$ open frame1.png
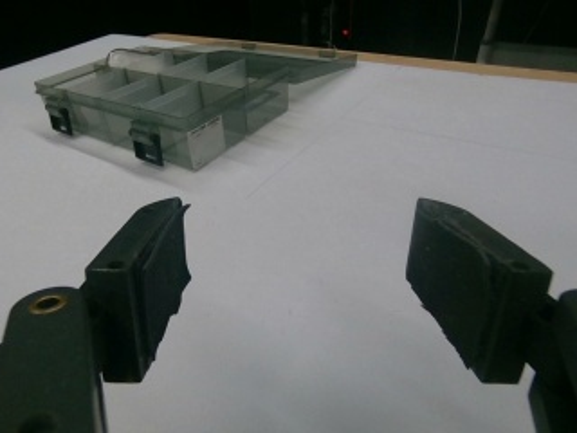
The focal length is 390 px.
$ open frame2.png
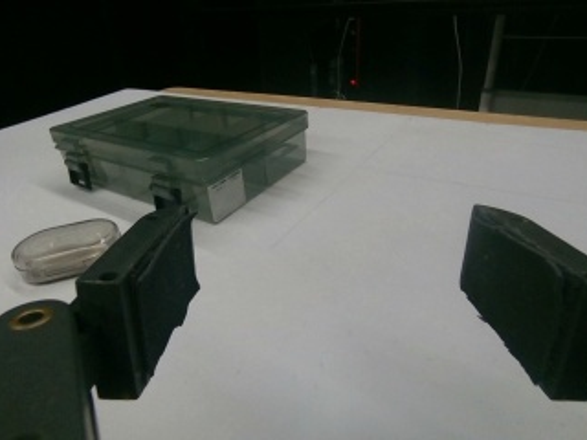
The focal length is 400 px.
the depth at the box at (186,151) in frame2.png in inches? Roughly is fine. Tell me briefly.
Approximately 11 inches.

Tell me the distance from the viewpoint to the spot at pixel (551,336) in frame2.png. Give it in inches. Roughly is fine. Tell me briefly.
3 inches, roughly.

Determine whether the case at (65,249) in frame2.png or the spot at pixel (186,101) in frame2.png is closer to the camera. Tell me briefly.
I'd say the case at (65,249) in frame2.png.

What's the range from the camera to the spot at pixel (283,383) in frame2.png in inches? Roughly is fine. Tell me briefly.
7 inches, roughly.

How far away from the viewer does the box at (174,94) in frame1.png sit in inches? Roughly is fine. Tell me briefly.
Close to 12 inches.

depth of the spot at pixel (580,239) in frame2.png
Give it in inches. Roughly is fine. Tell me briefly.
The spot at pixel (580,239) in frame2.png sits about 9 inches away.

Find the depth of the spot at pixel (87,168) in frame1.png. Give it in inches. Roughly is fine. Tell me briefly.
The depth is 11 inches.

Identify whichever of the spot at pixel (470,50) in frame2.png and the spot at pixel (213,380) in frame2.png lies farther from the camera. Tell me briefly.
The spot at pixel (470,50) in frame2.png is more distant.

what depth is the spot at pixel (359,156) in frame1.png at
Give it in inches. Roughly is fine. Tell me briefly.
11 inches.

